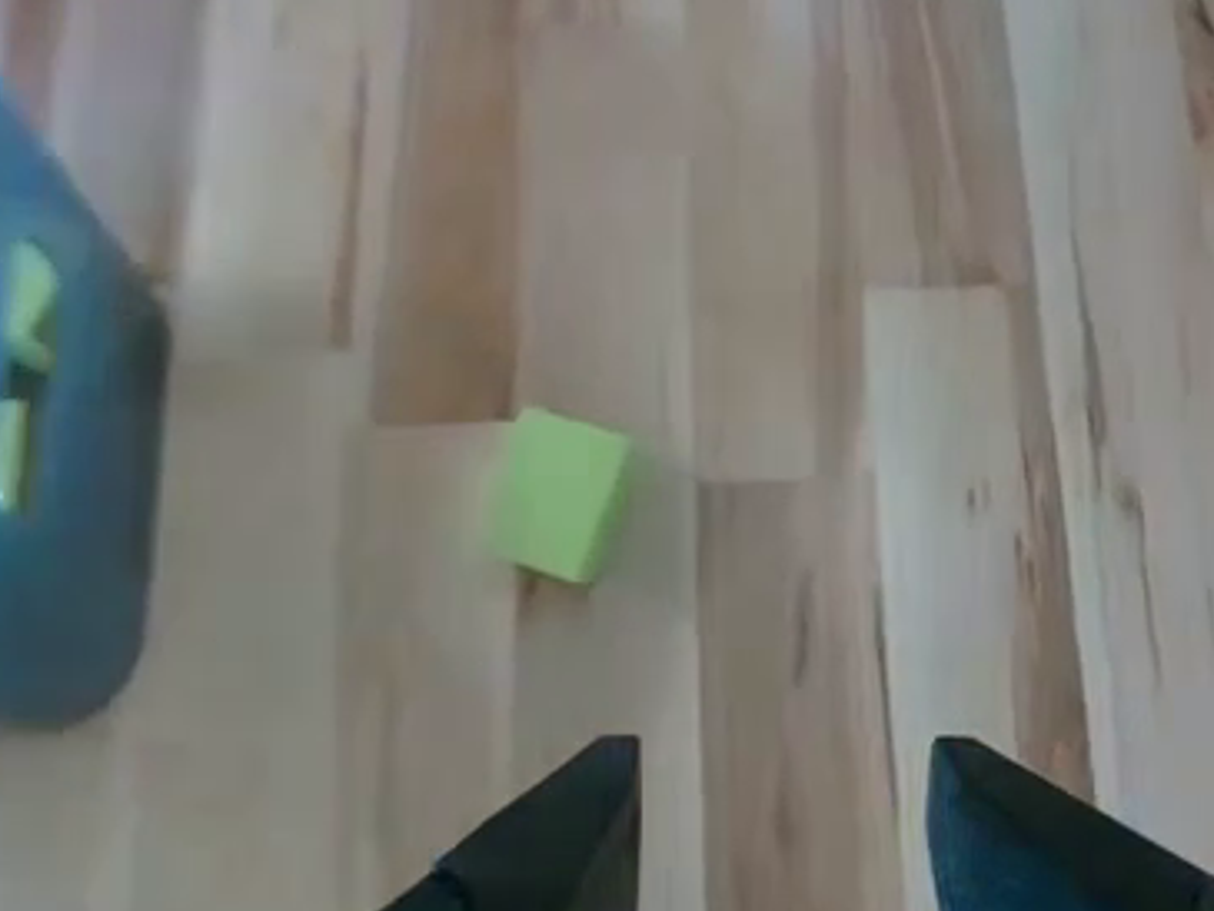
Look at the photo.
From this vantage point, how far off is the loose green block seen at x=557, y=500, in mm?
about 249 mm

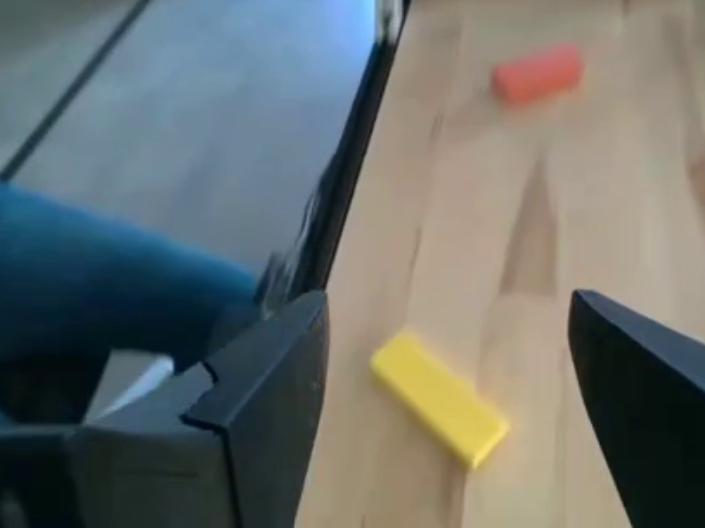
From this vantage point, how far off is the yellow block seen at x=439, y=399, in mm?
about 264 mm

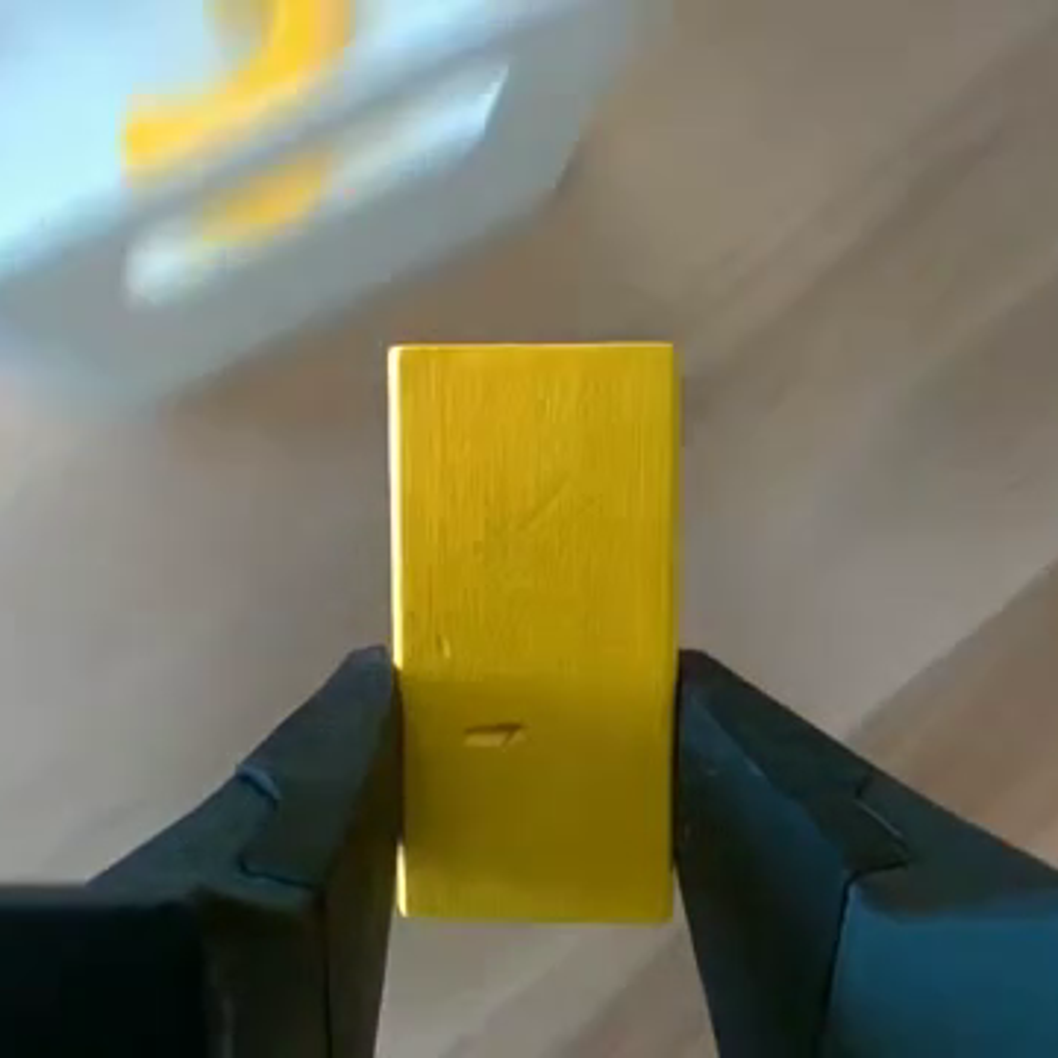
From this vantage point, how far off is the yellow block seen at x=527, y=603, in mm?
about 94 mm

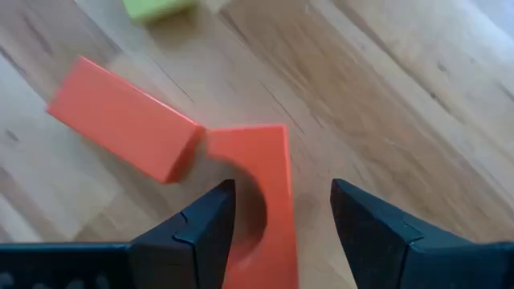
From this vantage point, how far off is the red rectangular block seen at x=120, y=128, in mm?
about 108 mm

